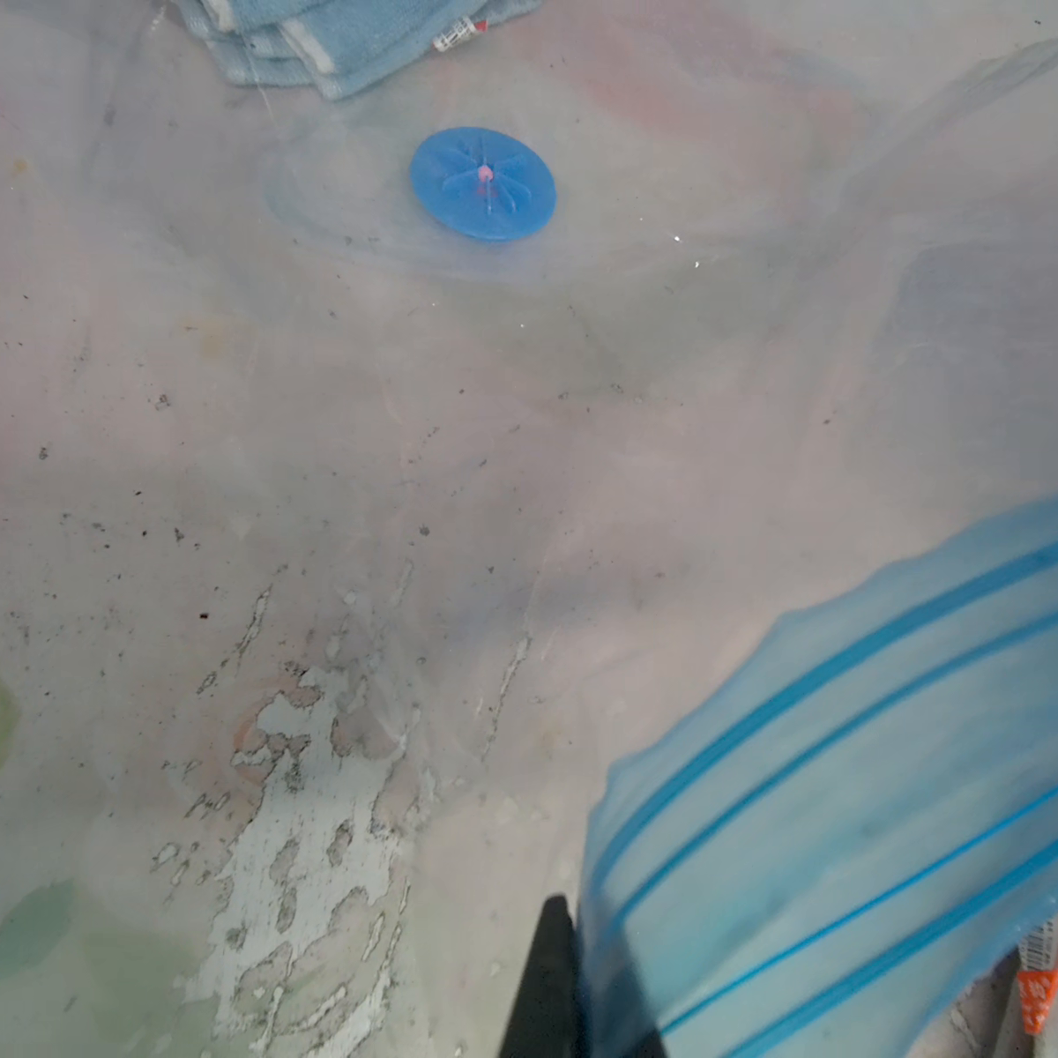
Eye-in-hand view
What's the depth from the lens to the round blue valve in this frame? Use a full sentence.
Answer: Measured from the camera, the round blue valve is 226 millimeters away.
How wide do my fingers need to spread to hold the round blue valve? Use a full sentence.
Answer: Side to side, the width of the round blue valve is about 54 millimeters.
